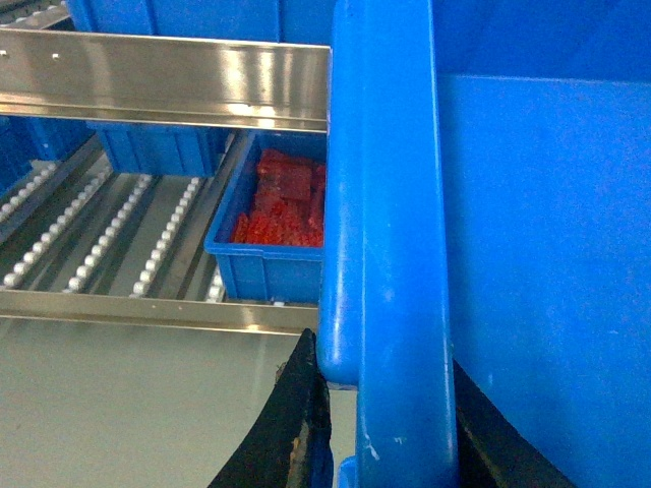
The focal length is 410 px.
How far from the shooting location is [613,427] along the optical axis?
0.209 m

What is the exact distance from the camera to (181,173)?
45.26 inches

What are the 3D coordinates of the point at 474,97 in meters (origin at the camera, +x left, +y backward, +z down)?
(-0.089, -0.262, -0.100)

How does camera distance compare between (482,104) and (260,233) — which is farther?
(260,233)

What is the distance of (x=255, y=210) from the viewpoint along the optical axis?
0.944 metres

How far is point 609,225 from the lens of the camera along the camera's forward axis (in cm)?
24.4

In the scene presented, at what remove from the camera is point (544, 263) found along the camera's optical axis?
23.7cm

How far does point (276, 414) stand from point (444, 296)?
35 millimetres

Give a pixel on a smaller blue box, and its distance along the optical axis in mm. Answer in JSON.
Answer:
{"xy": [267, 266], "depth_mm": 807}

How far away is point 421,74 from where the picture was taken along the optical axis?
80mm

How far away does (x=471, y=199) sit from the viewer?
0.791 feet

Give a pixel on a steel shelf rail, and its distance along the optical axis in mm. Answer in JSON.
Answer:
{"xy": [164, 76], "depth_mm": 480}

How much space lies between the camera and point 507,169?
0.818ft

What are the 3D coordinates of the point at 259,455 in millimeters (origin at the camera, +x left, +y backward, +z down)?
(12, -64, 32)

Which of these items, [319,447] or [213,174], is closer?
[319,447]

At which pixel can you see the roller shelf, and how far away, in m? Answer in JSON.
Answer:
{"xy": [103, 239], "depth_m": 1.004}

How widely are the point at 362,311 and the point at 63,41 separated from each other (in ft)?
1.889

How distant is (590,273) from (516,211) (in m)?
0.054

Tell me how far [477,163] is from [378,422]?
217mm

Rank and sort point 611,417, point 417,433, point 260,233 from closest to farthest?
point 417,433, point 611,417, point 260,233
